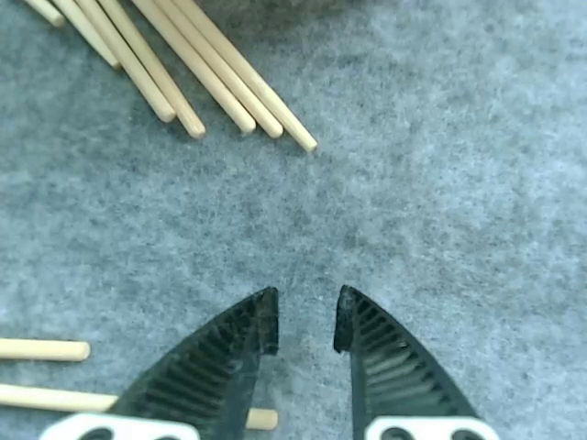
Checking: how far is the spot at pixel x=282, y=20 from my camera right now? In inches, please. about 6.0 inches
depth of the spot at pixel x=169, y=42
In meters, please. about 0.145 meters
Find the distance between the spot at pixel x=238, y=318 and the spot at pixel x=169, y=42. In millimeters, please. about 100 millimeters
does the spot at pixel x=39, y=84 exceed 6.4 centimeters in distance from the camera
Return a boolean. true
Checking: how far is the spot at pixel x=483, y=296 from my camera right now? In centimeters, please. about 14.0 centimeters
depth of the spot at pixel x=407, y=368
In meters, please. about 0.094 meters
